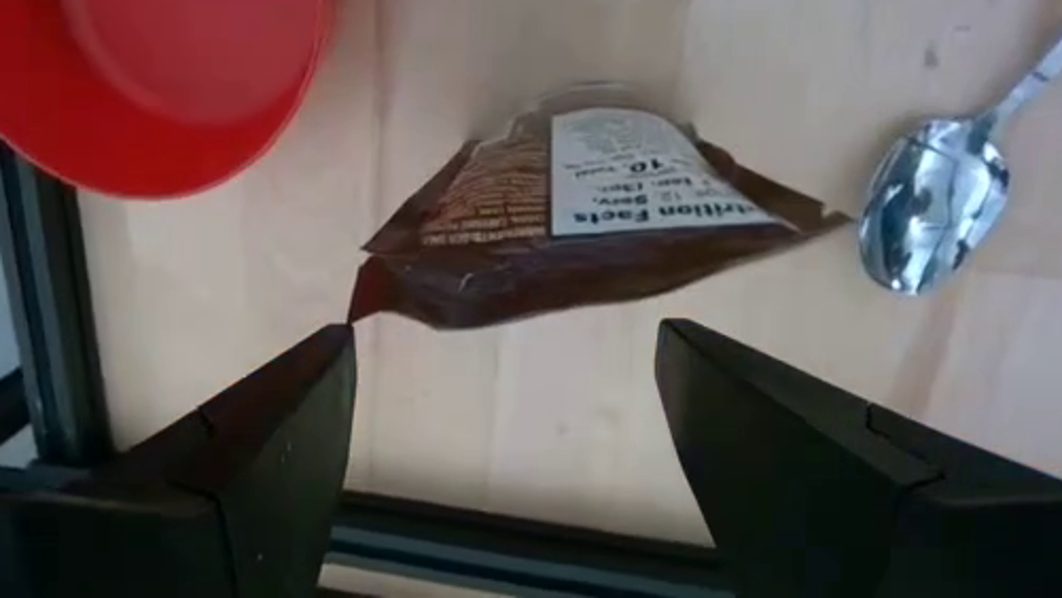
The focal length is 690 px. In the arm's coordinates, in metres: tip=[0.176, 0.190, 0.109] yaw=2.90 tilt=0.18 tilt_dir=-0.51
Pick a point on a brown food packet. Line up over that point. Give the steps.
Brown food packet: pixel (590, 208)
Where the gripper would land: (502, 335)
Offset right in the picture ≈ 0.013 m
Offset up in the picture ≈ 0.017 m
Picture right, in the arm's axes = (cos(yaw), sin(yaw)) = (cos(2.90), sin(2.90)) = (-0.971, 0.239)
Picture up, in the arm's axes = (-sin(yaw), cos(yaw)) = (-0.239, -0.971)
Move = offset right * picture right + offset up * picture up = 0.013 * (-0.971, 0.239) + 0.017 * (-0.239, -0.971) = (-0.017, -0.013) m
Goal = tip + move = (0.176, 0.190) + (-0.017, -0.013) = (0.159, 0.177) m
Distance to move = sqrt((-0.017)^2 + (-0.013)^2) = 0.021 m
Already lined up (within 0.02 m)? 0.021 >= 0.02, so no
